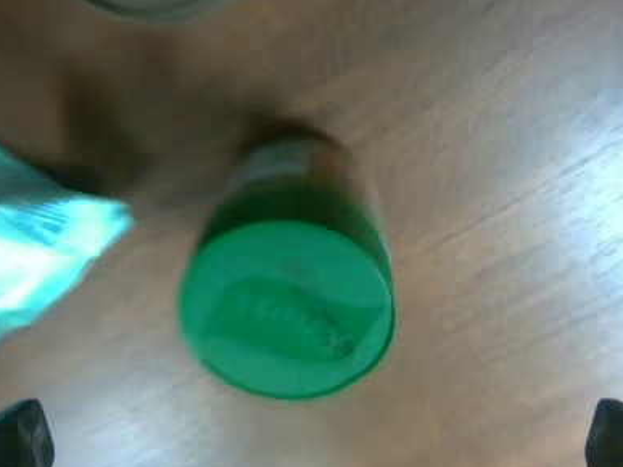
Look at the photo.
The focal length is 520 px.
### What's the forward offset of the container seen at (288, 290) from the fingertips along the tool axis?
Close to 0.058 m.

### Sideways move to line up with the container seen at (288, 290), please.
It comes to 0.010 m left.

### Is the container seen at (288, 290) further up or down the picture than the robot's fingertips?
In the picture, the container seen at (288, 290) appears further up.

